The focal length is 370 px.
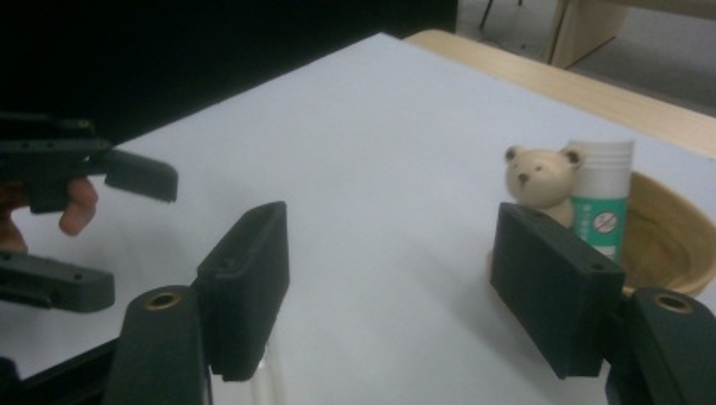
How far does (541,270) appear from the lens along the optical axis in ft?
0.259

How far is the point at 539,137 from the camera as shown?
1.051 feet

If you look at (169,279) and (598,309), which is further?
(169,279)

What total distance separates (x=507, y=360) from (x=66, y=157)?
261 mm

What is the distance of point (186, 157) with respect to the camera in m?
0.359

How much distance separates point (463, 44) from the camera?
0.507 metres

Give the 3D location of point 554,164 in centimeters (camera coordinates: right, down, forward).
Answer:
(8.0, -1.5, 14.9)

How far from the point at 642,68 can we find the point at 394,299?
6.257 feet

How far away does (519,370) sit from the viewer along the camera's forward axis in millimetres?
192

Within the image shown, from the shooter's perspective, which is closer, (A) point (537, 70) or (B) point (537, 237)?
(B) point (537, 237)

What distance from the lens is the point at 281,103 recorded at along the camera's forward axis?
411 mm

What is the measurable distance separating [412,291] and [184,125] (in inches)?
12.44

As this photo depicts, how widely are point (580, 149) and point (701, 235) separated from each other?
0.208 ft

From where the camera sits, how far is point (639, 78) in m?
1.516

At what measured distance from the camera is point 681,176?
0.270 m

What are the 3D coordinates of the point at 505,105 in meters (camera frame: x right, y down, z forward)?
(0.146, -0.096, 0.361)

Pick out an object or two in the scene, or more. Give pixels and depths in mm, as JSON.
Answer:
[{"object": "white-and-green tube", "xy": [602, 198], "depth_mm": 160}, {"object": "pouch", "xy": [671, 242], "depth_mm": 167}]

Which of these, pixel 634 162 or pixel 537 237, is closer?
pixel 537 237
